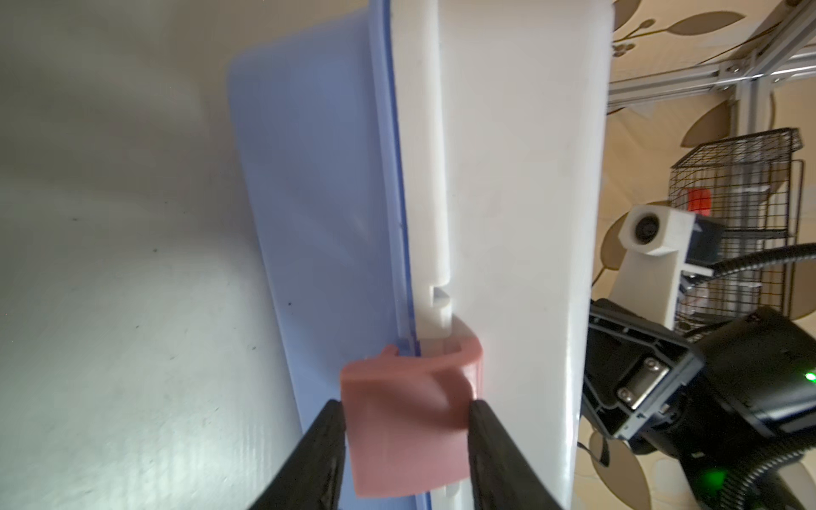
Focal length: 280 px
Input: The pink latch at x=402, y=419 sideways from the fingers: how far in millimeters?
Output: left: 1 mm
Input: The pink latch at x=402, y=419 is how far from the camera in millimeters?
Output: about 89 mm
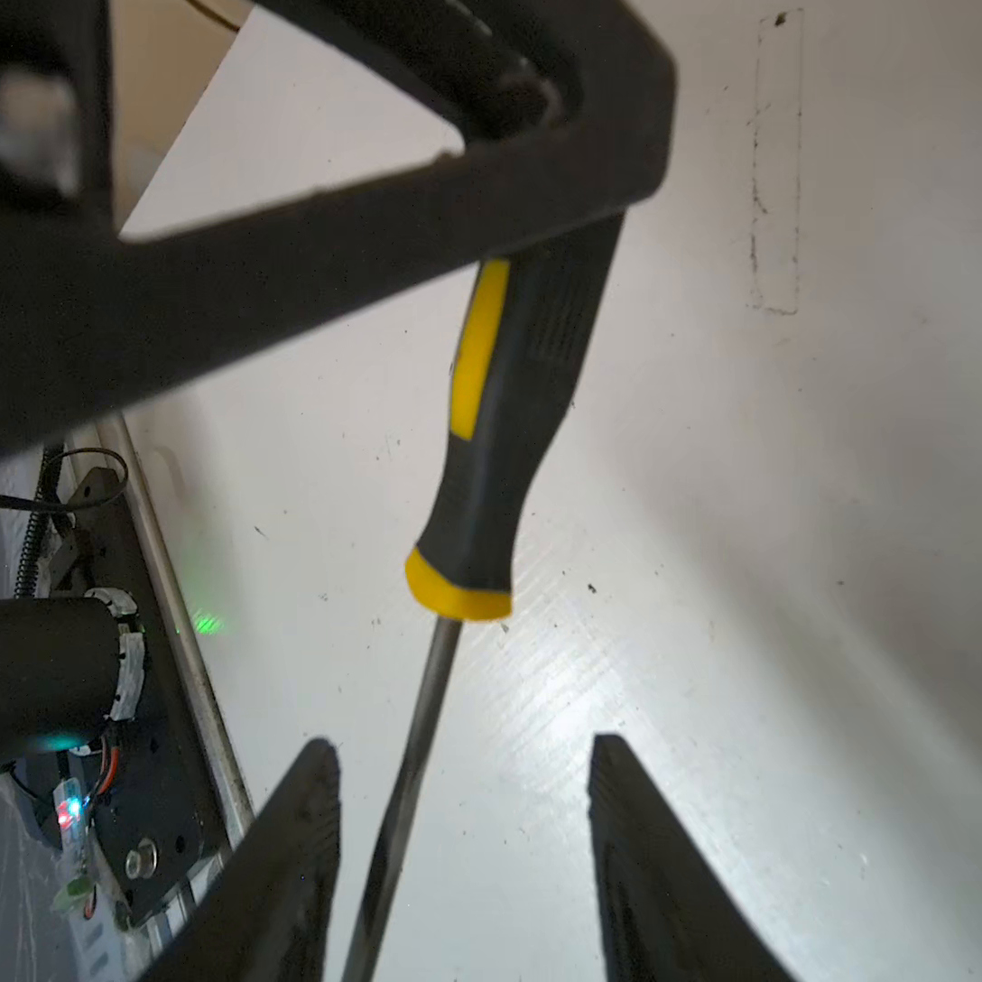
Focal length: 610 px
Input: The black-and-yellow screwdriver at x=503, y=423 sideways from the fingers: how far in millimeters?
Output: right: 6 mm
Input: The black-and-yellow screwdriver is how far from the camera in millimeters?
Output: about 74 mm
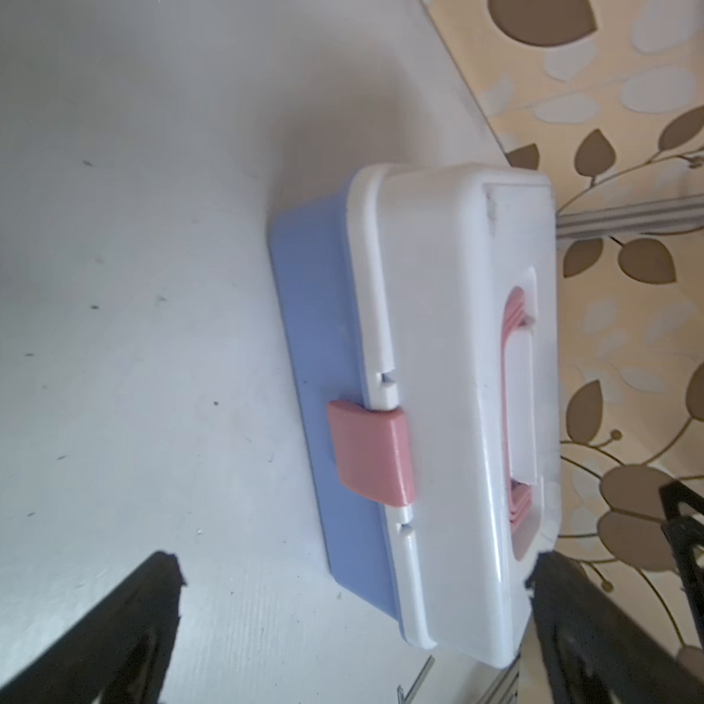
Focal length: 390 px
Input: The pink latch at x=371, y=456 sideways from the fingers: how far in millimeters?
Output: right: 9 mm
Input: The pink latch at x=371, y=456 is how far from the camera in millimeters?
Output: about 205 mm
